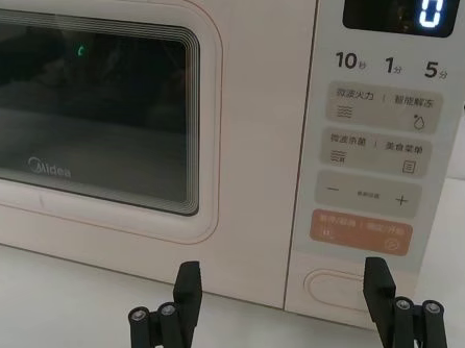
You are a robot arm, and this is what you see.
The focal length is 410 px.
The actual length of the orange key is close to 2.3 in.
Comparing the display with the pill-shaped button, the object at greater depth is the pill-shaped button.
In this image, the depth of the orange key is roughly 9.7 in.
